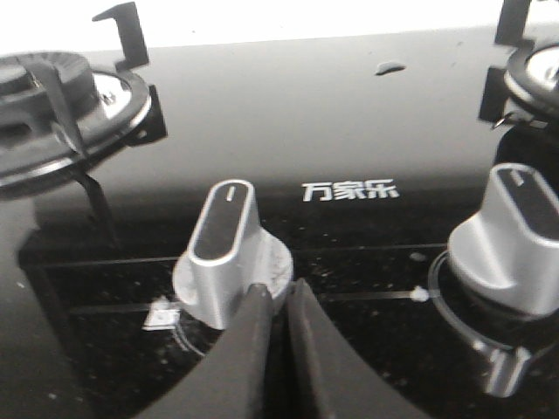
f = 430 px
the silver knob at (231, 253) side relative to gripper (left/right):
Left
